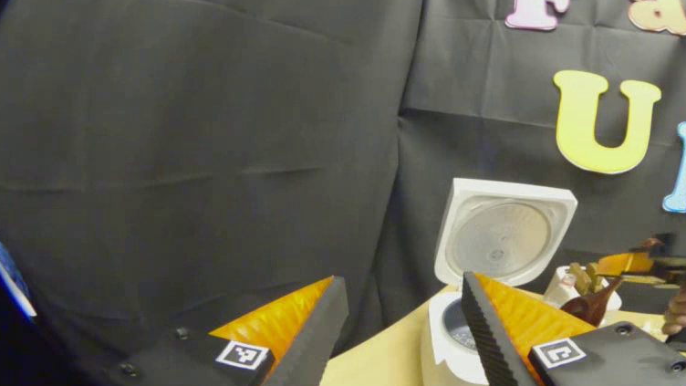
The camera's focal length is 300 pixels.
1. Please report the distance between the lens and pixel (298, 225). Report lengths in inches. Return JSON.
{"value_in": 32.6}
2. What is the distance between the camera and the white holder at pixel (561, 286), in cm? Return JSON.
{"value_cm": 47.8}
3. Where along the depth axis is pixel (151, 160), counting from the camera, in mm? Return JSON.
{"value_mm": 509}
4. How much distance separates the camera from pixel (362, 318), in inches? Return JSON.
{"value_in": 44.8}
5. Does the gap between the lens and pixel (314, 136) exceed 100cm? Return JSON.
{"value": false}
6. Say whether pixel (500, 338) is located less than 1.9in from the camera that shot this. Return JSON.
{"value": false}
